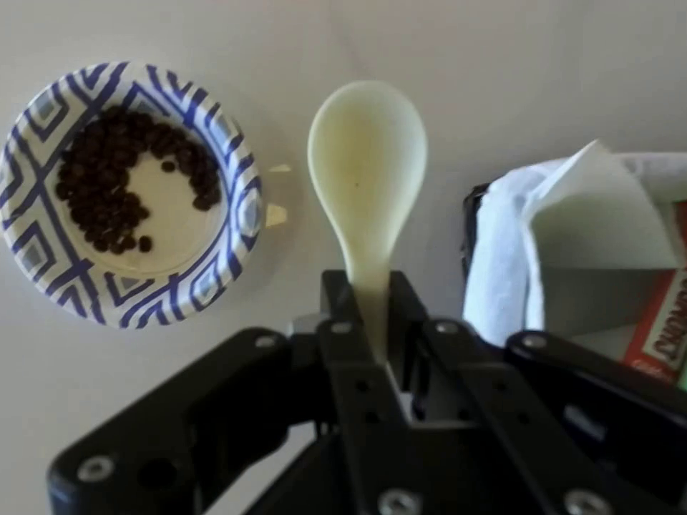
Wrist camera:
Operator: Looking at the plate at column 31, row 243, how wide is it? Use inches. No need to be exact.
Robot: 6 in
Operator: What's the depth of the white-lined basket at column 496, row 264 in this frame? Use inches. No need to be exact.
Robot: 9 in
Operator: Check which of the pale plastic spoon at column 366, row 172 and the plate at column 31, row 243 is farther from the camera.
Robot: The plate
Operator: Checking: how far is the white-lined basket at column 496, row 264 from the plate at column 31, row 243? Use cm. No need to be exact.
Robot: 25 cm
